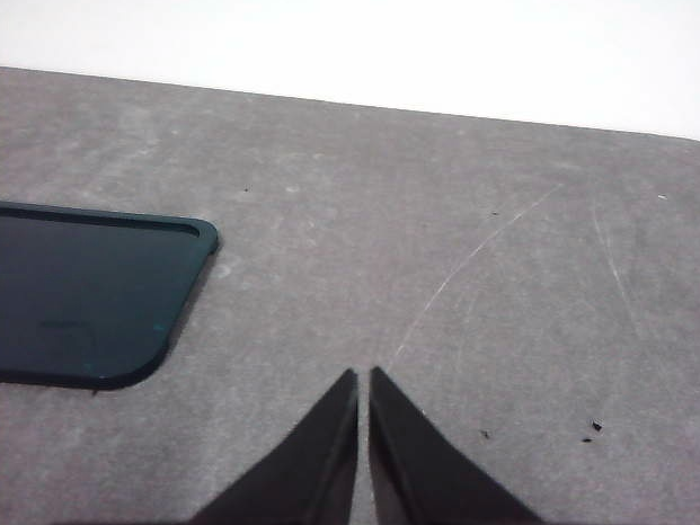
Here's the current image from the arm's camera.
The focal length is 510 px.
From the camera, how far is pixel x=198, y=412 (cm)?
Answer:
Close to 25.0 cm.
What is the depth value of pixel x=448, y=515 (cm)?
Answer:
Roughly 6.7 cm from the viewpoint.
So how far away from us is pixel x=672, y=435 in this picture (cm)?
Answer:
Pixel x=672, y=435 sits about 26.5 cm away.
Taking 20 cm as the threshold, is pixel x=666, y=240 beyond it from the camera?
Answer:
yes
